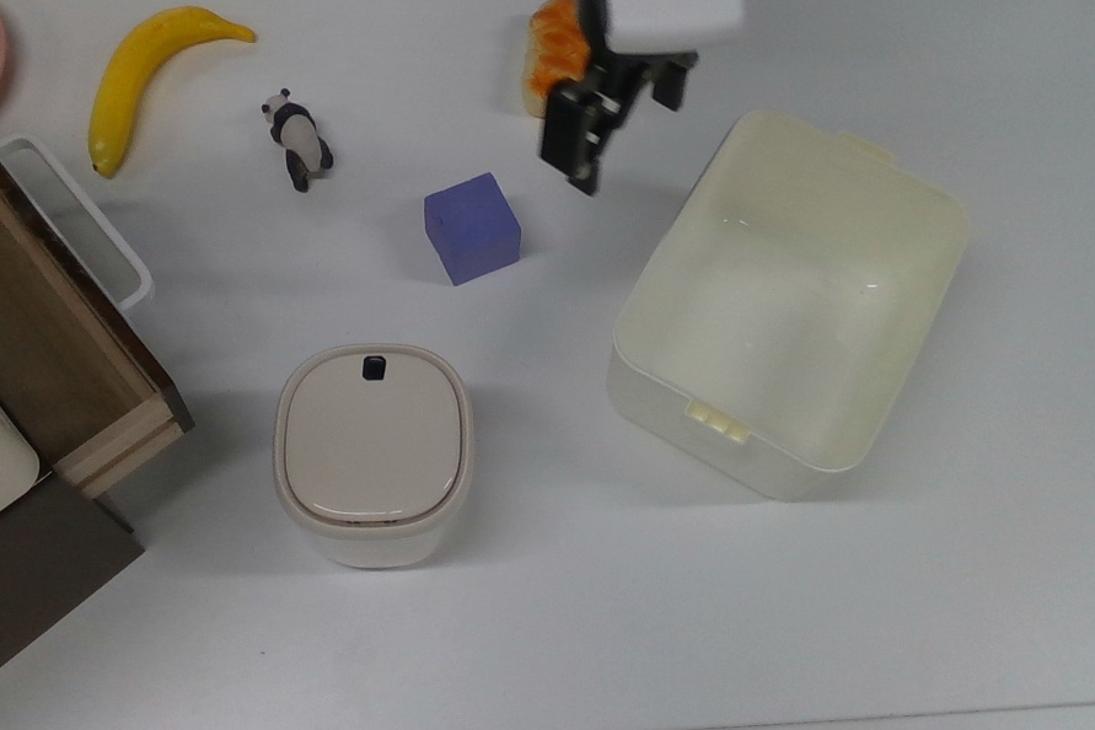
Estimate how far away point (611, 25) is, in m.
0.519
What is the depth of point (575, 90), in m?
0.608
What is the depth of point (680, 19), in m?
0.511
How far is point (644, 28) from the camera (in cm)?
51.3
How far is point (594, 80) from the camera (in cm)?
61.6
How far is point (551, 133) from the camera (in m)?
0.634
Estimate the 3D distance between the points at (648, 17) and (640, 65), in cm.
12.0
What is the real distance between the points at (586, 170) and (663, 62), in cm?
7.9
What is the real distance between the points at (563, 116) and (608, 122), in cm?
3.9
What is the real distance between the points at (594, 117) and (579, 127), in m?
0.034
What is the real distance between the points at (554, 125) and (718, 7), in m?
0.140
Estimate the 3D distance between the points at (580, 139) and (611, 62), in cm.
4.7
